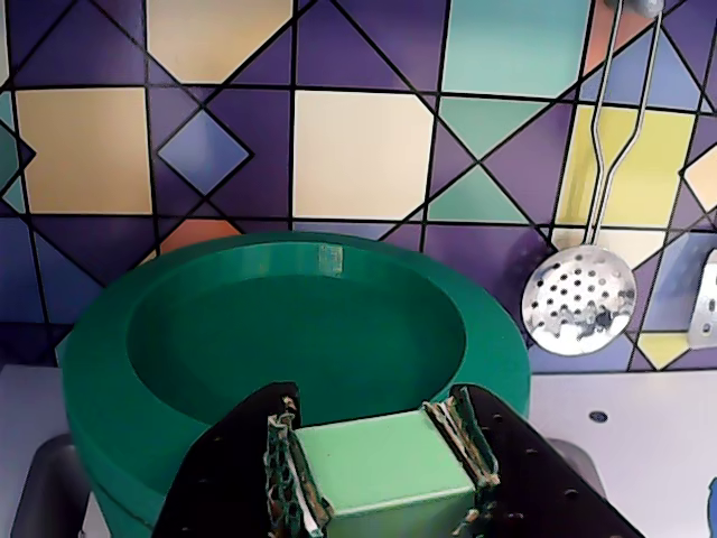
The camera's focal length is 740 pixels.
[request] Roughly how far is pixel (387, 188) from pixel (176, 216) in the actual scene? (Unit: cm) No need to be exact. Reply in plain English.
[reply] Approximately 9 centimeters.
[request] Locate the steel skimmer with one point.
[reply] (578, 299)
